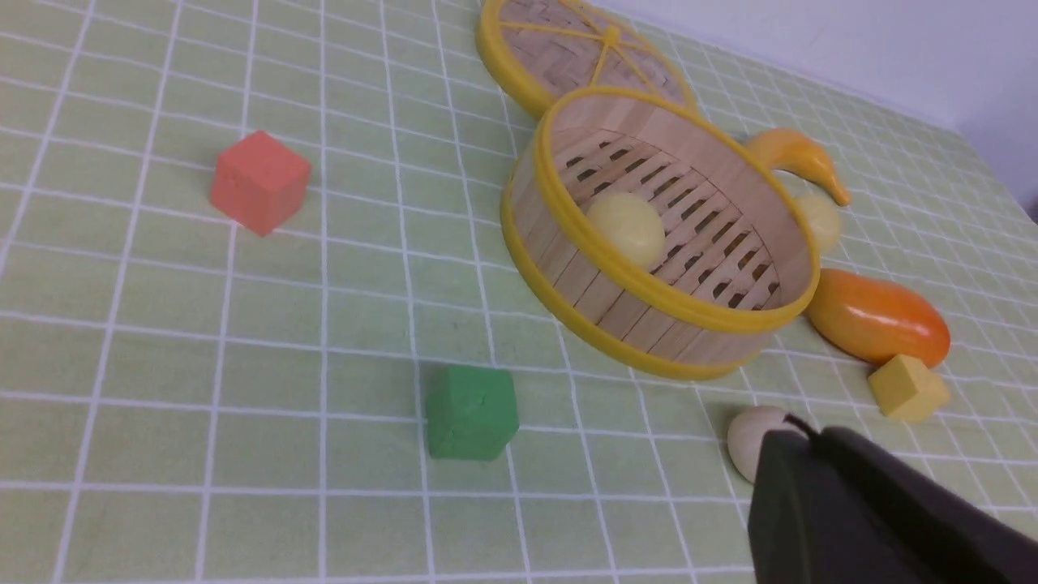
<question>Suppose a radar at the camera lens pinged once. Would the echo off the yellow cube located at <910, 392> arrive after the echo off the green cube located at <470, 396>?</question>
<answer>Yes</answer>
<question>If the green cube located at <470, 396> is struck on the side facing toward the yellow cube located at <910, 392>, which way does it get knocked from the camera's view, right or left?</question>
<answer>Left</answer>
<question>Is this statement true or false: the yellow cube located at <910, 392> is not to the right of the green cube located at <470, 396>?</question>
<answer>False</answer>
